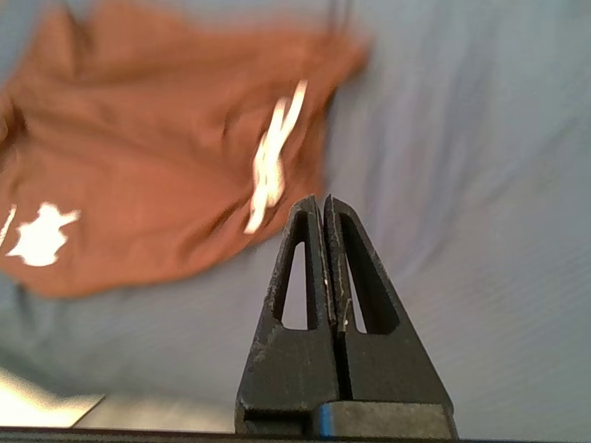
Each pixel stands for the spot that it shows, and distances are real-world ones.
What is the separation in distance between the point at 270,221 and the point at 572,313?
0.916ft

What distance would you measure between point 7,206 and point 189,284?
0.26 m

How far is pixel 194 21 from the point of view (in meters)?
0.57

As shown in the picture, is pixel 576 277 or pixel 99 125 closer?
pixel 576 277

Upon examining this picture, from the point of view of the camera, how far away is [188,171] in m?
0.46

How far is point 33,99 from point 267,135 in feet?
1.13

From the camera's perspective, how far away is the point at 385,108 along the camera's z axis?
0.44 metres

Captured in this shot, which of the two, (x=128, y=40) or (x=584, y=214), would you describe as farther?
(x=128, y=40)

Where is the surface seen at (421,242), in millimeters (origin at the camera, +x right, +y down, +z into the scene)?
(120, 20, 382)

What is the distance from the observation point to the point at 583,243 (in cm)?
35.2

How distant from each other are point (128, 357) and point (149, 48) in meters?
0.39

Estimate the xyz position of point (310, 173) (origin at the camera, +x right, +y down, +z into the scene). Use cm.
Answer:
(1.6, -5.0, 41.6)

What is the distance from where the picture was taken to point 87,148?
494 mm

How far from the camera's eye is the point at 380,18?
502 millimetres

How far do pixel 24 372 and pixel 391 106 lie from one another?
537 mm

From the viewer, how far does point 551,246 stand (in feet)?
1.17

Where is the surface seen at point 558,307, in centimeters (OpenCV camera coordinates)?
(22.4, 7.3, 34.1)

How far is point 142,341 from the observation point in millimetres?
417

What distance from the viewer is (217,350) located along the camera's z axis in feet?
1.30

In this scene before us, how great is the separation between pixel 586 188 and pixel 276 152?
0.957 ft

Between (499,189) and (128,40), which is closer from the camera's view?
(499,189)
